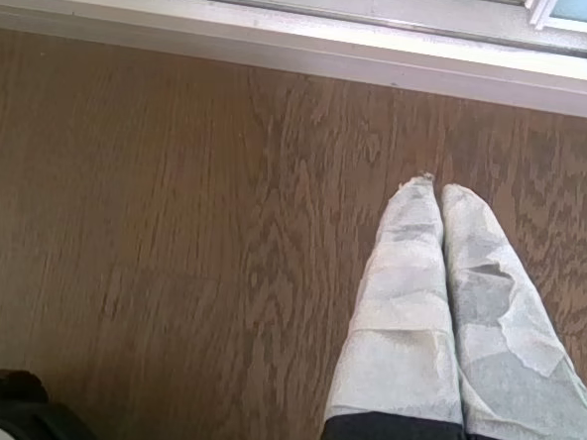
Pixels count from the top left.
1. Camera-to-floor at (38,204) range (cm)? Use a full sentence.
The floor at (38,204) appears at a camera distance of 66.6 cm.
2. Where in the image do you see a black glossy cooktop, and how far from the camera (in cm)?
The camera can't see the black glossy cooktop from here.
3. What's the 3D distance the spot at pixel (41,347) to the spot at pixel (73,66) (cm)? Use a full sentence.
As the crow flies, the spot at pixel (41,347) to the spot at pixel (73,66) is 28.0 cm.
